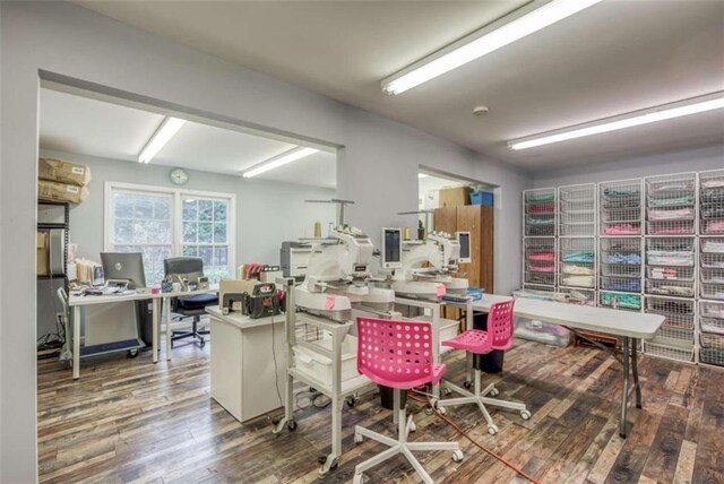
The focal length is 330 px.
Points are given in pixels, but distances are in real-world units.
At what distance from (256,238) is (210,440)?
4424 mm

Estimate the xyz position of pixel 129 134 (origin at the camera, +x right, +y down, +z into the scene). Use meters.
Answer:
(-2.65, -1.23, 3.73)

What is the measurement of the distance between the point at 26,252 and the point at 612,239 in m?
6.13

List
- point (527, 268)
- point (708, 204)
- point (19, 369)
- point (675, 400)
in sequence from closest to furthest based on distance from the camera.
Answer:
point (19, 369) < point (675, 400) < point (708, 204) < point (527, 268)

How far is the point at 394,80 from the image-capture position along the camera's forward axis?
2523 mm

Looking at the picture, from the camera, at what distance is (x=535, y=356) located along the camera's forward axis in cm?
392

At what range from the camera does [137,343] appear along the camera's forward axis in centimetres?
390

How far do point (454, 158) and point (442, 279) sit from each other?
196 centimetres

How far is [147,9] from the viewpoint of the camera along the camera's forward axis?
73.2 inches

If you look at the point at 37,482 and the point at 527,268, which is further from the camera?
the point at 527,268

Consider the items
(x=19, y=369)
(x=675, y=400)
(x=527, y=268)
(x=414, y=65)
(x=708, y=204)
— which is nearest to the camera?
(x=19, y=369)

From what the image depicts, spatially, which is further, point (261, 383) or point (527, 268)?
point (527, 268)

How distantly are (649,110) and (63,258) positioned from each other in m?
6.56

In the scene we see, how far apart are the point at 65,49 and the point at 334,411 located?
2555 mm

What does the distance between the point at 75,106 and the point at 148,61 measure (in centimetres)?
160

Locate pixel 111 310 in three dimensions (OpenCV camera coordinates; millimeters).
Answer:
(-2963, 809, 3867)

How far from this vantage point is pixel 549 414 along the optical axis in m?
2.62

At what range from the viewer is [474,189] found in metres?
5.16

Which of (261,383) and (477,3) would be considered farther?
(261,383)

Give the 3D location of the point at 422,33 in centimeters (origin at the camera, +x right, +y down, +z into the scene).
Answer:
(38, -130, 203)

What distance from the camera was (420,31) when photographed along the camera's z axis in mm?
2014

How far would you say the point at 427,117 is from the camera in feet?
11.1

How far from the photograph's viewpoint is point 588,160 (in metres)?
4.95
